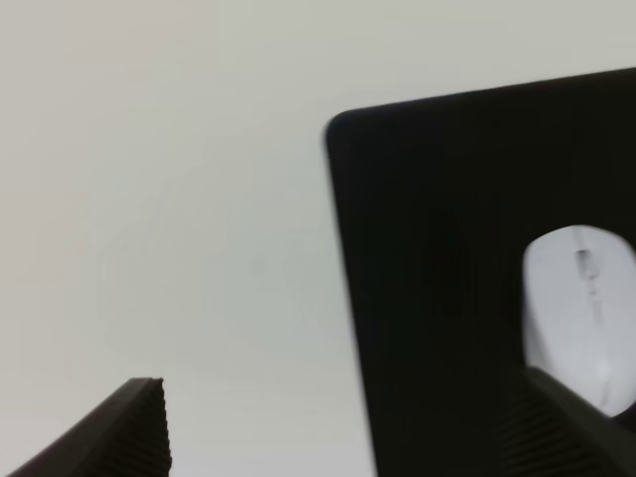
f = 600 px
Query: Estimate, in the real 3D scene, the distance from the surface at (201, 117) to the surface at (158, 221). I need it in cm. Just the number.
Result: 6.1
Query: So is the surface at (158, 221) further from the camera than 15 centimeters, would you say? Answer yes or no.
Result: Yes
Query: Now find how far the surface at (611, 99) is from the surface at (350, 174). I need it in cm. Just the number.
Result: 14.1
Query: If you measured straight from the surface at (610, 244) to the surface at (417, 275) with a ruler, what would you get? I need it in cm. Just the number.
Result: 9.7
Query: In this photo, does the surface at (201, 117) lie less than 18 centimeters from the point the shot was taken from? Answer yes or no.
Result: No
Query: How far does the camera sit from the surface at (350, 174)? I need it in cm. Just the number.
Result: 32.3
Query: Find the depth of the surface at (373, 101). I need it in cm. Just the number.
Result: 32.6
